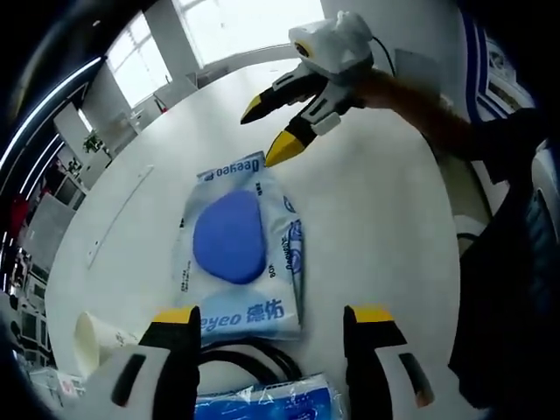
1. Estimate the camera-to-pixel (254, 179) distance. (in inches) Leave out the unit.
8.9
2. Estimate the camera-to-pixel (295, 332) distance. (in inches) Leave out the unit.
4.6
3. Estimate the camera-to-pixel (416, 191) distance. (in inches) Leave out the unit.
7.1
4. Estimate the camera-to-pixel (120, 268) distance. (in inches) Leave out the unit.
8.5
